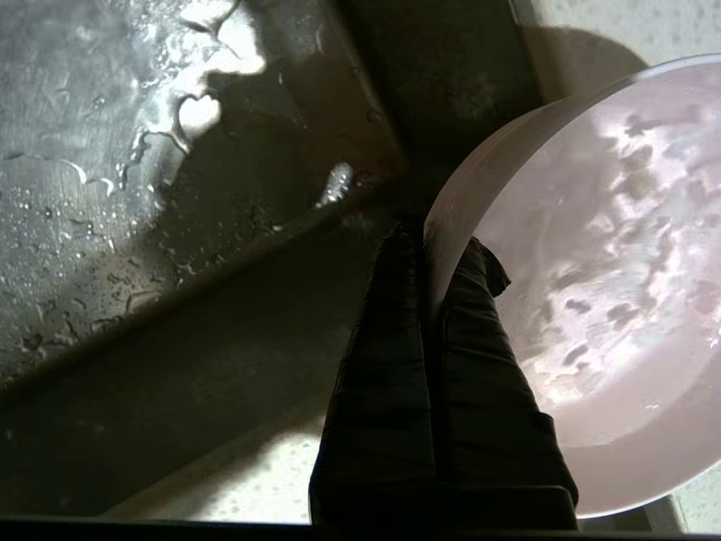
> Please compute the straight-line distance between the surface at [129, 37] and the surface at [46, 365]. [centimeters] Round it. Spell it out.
Twenty-five centimetres.
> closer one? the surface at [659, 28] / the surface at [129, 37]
The surface at [659, 28].
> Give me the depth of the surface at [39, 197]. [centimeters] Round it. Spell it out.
Thirty-four centimetres.
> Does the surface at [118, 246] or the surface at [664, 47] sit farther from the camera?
The surface at [118, 246].
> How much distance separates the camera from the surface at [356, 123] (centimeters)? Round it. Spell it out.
Thirty-six centimetres.
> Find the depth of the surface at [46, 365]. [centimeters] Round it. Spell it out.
Thirty-eight centimetres.
